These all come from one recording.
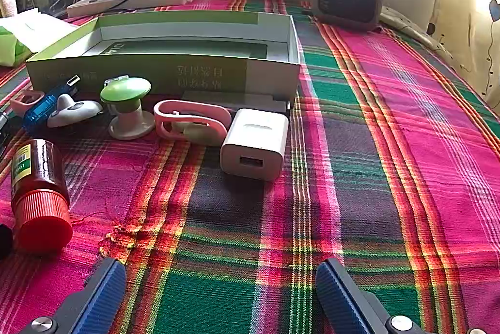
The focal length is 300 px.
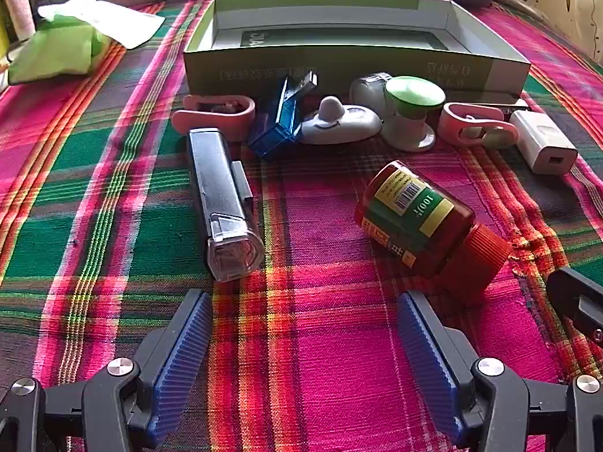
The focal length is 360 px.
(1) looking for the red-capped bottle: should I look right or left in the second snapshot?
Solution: Right.
